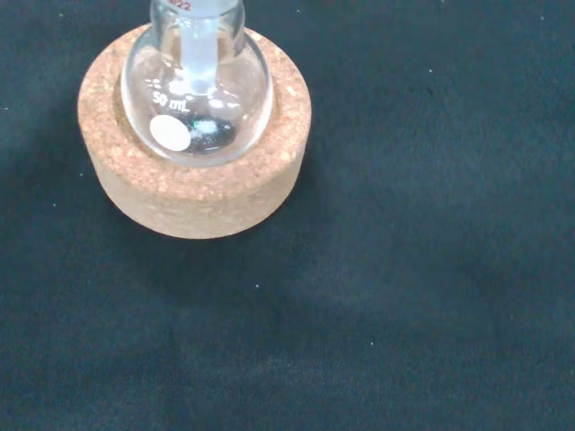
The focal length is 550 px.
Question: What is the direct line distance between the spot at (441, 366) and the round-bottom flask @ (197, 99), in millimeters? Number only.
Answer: 118

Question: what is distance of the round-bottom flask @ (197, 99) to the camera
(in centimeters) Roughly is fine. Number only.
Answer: 17

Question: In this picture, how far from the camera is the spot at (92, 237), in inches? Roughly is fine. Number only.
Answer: 8

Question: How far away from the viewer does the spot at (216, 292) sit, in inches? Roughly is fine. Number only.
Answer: 7

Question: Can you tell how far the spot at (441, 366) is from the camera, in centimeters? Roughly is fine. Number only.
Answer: 19

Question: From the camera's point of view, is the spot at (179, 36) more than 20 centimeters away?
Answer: Nope.

